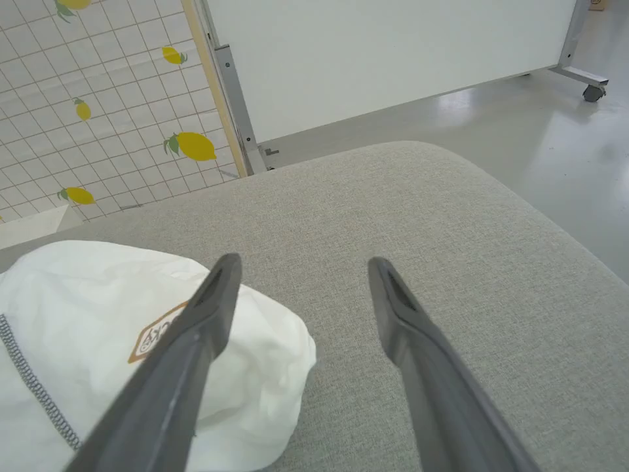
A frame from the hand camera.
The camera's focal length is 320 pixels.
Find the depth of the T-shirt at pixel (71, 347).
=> 0.16 metres.
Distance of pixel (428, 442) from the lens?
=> 0.07 metres.
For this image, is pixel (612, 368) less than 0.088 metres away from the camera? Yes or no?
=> No.
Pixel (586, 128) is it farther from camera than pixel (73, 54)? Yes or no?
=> Yes.
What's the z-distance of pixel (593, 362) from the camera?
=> 0.21 metres.
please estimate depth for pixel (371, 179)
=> 0.36 metres.
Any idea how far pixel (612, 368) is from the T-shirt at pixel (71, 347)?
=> 0.32 metres.
